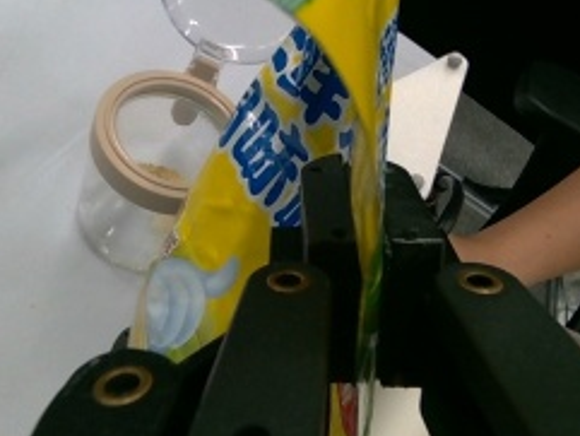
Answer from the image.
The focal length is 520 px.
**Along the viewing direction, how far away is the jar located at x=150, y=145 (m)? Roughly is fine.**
Roughly 0.34m.

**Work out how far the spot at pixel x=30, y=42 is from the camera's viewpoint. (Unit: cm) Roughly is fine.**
Roughly 36cm.

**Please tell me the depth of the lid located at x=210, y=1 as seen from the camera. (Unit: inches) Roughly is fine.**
Roughly 10in.

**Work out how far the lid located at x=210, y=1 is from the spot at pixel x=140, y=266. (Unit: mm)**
Roughly 158mm.

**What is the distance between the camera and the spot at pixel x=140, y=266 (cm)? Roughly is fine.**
Roughly 32cm.

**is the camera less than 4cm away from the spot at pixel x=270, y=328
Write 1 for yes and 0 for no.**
0

